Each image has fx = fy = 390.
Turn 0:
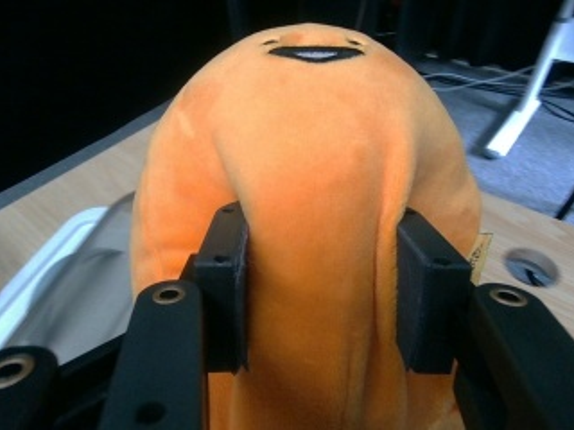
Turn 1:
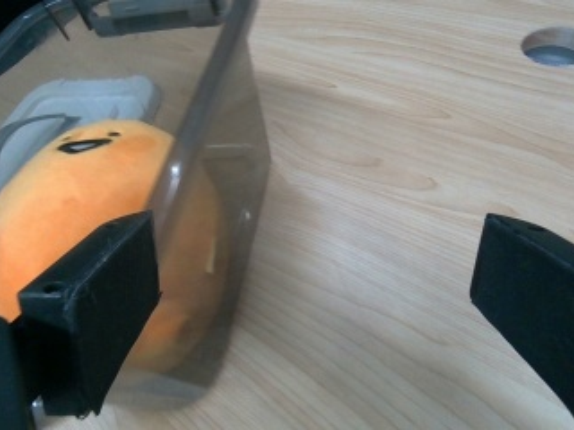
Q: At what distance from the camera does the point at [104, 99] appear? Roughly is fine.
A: 0.4 meters
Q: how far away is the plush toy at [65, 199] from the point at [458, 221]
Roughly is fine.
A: 0.2 meters
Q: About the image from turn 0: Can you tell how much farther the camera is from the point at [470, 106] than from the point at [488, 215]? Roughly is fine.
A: 1.3 meters
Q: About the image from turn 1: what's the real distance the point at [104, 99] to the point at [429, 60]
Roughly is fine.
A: 0.3 meters
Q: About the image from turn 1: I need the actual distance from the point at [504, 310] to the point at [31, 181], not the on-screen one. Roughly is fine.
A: 0.2 meters
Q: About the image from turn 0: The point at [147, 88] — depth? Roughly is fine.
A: 1.4 meters
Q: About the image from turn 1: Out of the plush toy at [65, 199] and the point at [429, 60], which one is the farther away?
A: the point at [429, 60]
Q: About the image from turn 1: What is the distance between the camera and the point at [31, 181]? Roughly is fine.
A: 0.2 meters
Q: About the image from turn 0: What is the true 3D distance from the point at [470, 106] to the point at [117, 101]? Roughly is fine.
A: 1.5 meters
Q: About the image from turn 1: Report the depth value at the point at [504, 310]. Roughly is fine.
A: 0.1 meters
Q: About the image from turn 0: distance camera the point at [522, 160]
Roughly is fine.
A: 1.5 meters
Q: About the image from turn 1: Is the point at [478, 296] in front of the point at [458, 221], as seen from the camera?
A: yes
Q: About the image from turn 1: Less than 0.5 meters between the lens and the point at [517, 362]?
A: yes
